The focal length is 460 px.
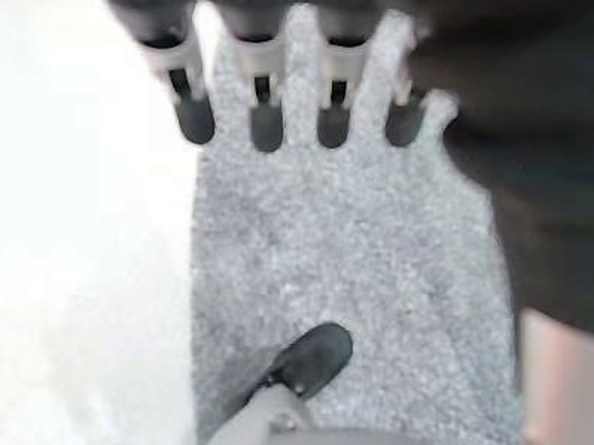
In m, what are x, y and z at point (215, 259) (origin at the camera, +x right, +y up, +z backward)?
(-0.121, -0.056, -0.683)

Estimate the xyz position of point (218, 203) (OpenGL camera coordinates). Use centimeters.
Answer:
(-12.0, 2.8, -71.0)

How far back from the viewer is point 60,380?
25.48 inches

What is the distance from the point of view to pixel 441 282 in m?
0.656

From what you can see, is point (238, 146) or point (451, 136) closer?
point (451, 136)

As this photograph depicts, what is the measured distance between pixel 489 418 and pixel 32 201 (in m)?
0.733

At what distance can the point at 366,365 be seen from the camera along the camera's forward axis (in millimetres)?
629

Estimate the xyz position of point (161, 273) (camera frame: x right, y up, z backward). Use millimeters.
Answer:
(-200, -76, -685)

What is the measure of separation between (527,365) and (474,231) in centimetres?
61.4

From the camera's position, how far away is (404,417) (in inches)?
23.93

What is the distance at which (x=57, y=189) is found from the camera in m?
0.732

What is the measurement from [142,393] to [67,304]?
173mm

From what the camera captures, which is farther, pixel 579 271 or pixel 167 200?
pixel 167 200

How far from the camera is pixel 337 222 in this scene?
0.691 meters

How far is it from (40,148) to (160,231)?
245 millimetres

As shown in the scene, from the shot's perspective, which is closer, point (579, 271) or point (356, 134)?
point (579, 271)

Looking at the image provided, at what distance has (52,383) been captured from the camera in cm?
64.6

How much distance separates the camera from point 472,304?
64.5 centimetres

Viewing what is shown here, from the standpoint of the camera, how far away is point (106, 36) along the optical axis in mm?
812

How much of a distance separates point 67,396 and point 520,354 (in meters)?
0.688

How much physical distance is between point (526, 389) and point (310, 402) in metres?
0.559
